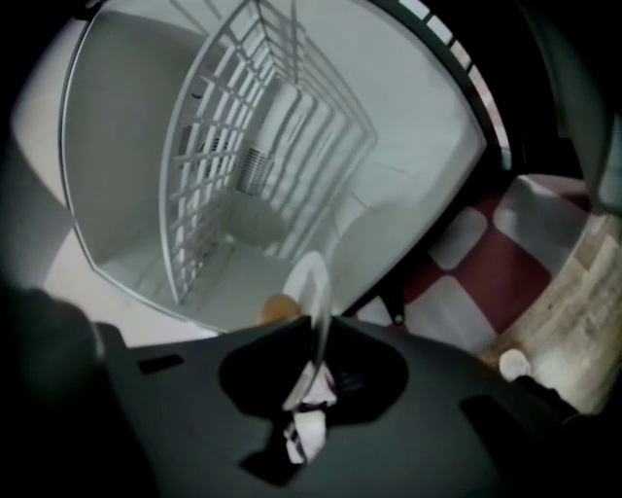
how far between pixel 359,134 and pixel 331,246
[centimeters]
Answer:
Just about 21.2 cm.
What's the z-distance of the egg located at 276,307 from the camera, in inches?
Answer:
That's 5.3 in.
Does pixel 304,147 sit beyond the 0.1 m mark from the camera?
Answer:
yes
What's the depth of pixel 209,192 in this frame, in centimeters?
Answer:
Depth: 16.7 cm.
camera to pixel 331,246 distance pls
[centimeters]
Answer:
It's 24.3 cm away.
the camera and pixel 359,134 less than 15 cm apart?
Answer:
no
